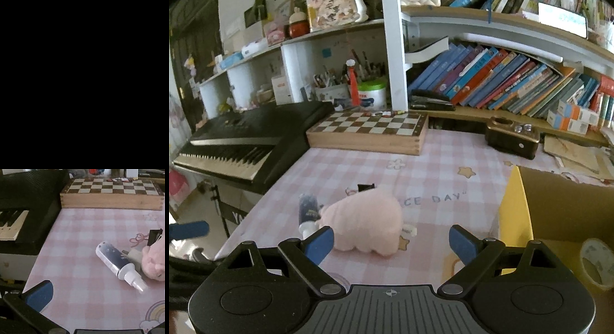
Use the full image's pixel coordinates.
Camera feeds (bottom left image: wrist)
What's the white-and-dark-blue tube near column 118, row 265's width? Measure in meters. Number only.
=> 0.034
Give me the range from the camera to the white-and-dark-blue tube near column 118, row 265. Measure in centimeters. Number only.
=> 27.7
